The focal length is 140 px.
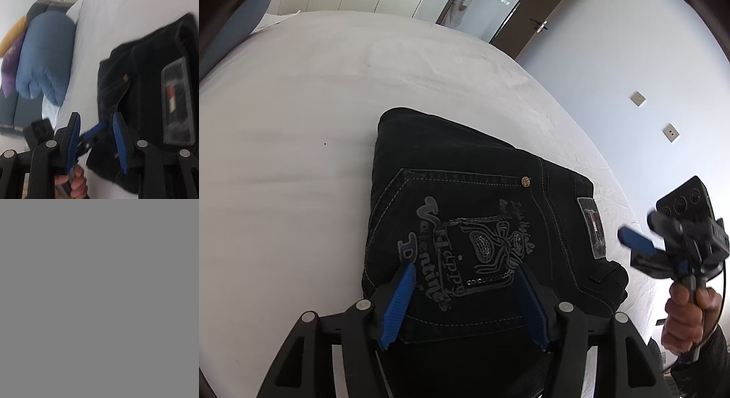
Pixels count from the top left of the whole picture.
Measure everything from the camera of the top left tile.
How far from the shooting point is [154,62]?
0.22 meters

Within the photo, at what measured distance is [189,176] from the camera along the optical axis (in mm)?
55

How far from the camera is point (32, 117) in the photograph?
71.06 inches

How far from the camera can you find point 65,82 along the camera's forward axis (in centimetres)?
93.2

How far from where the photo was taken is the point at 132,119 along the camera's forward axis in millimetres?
253
